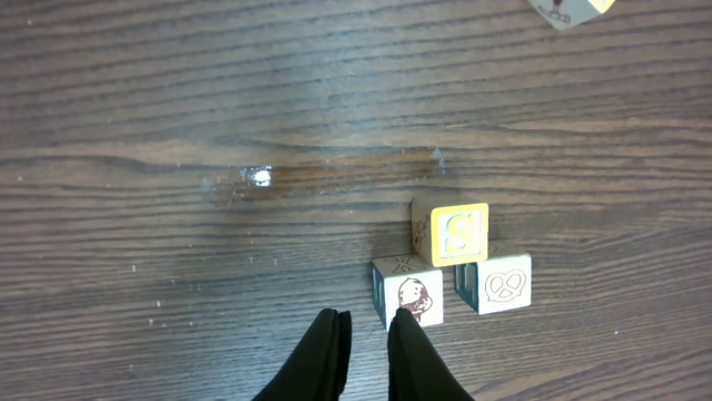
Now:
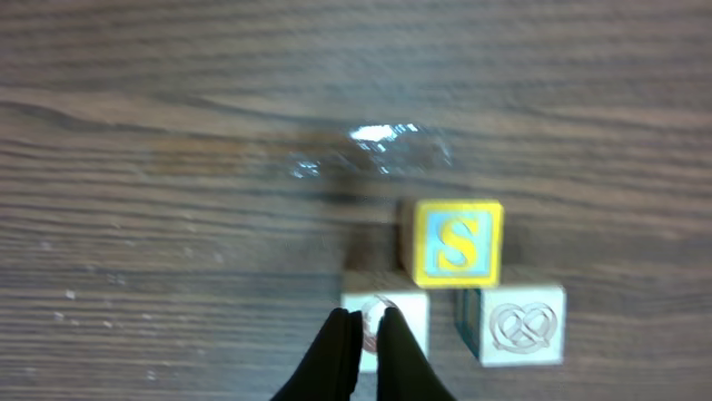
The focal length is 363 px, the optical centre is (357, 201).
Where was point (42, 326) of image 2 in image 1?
[138, 332]
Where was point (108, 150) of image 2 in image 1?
[178, 187]
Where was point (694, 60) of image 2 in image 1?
[606, 83]
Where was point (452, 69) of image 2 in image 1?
[441, 101]
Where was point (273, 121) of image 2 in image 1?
[310, 152]
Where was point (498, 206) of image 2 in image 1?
[485, 205]
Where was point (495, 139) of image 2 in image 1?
[475, 151]
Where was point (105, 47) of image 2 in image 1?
[168, 103]
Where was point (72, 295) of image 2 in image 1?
[160, 304]
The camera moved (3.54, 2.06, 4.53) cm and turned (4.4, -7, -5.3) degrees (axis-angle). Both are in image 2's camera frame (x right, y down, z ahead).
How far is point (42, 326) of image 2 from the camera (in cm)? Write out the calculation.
Same point in image 1: (138, 332)
Lens distortion: small
Corrected for the turn = (138, 332) rotated by (-4.4, 7, 5.3) degrees = (178, 336)
Disparity in x = 178 − 42 = 136 px
Pixels from centre = 178 − 357 = -179 px
Depth = (focal length × move right − pixels from centre × move ahead) / disparity = (363 × 3.54 − (-179) × 4.53) / 136 = (1285.02 − (-810.87)) / 136 = 2095.89 / 136 = 15.4 cm
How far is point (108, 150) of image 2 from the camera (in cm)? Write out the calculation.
Same point in image 1: (178, 187)
Lens distortion: small
Corrected for the turn = (178, 187) rotated by (-4.4, 7, 5.3) degrees = (231, 201)
Disparity in x = 231 − 108 = 123 px
Pixels from centre = 231 − 357 = -126 px
Depth = (focal length × move right − pixels from centre × move ahead) / disparity = (363 × 3.54 − (-126) × 4.53) / 123 = (1285.02 − (-570.78)) / 123 = 1855.8 / 123 = 15.1 cm
